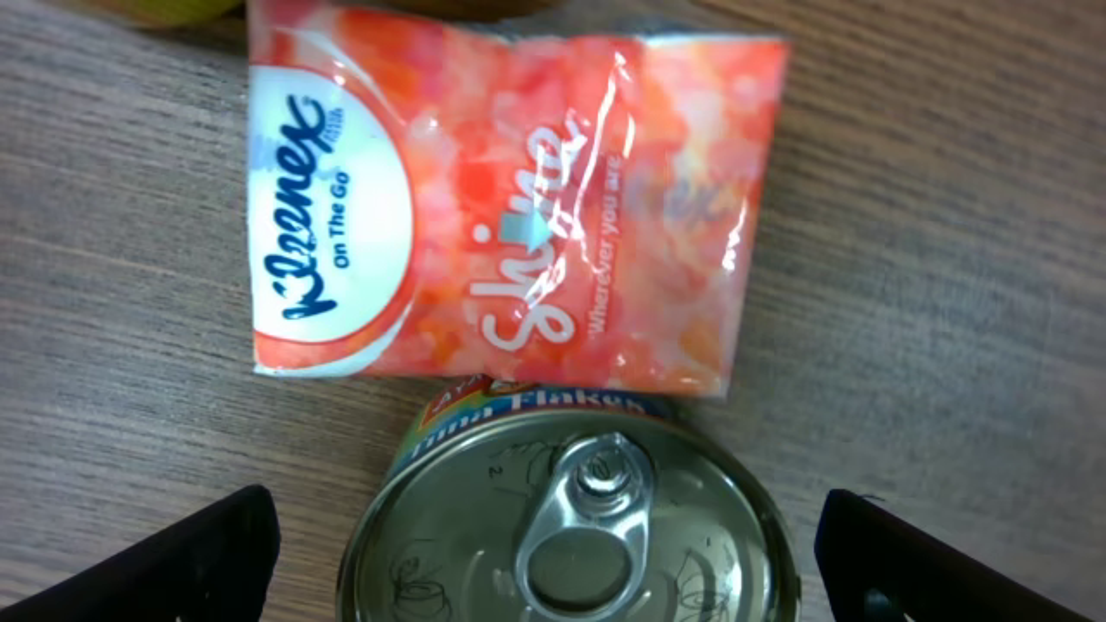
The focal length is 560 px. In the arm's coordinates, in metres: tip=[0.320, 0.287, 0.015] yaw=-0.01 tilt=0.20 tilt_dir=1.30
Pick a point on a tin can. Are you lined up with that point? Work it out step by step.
Tin can: pixel (579, 526)
Going straight down, the gripper lands at: (546, 515)
Offset right in the image: about 0.005 m
Offset up in the image: about 0.002 m
Image right, in the arm's axes = (cos(yaw), sin(yaw)) = (cos(-0.01), sin(-0.01)) = (1.000, -0.010)
Image up, in the arm's axes = (-sin(yaw), cos(yaw)) = (0.010, 1.000)
Move = offset right * image right + offset up * image up = 0.005 * (1.000, -0.010) + 0.002 * (0.010, 1.000) = (0.005, 0.002) m
Goal = tip + move = (0.320, 0.287) + (0.005, 0.002) = (0.325, 0.289) m
Length of the move = sqrt(0.005^2 + 0.002^2) = 0.005 m
Lined up (within 0.02 m)? 0.005 < 0.02, so yes
